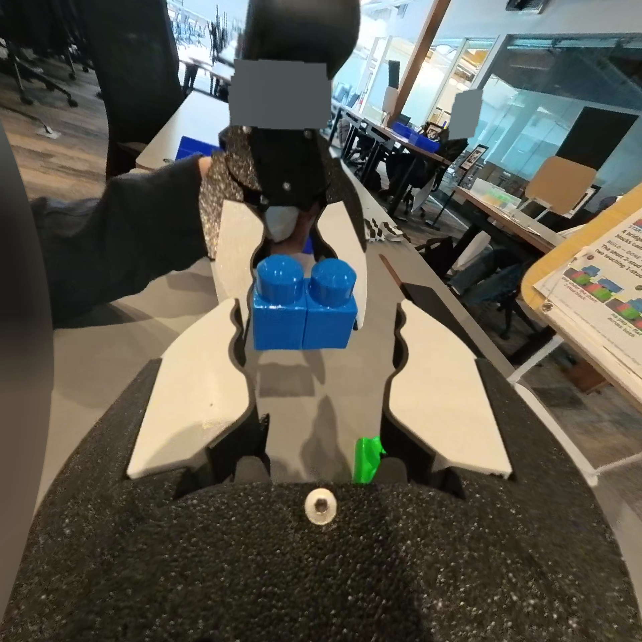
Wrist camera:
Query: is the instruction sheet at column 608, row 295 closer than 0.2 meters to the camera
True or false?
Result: false
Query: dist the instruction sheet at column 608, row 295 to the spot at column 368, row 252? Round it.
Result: about 0.46 meters
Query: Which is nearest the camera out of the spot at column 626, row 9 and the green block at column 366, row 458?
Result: the green block at column 366, row 458
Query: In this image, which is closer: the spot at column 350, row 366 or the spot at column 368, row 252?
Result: the spot at column 350, row 366
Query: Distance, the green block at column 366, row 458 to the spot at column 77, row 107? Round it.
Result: about 3.88 meters
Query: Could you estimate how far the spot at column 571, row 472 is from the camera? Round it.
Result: about 0.06 meters
